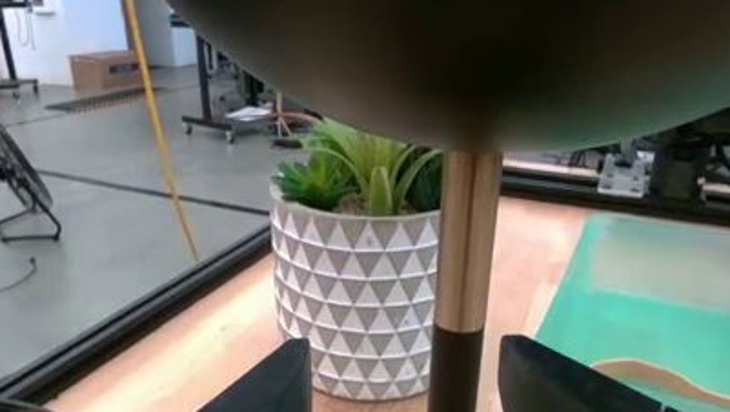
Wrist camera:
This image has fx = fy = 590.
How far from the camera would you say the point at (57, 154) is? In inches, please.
approx. 147.5in
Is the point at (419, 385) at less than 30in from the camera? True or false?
true
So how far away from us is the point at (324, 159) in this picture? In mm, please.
approx. 363mm
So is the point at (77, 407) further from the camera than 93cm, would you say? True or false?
false
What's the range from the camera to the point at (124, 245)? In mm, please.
approx. 2554mm
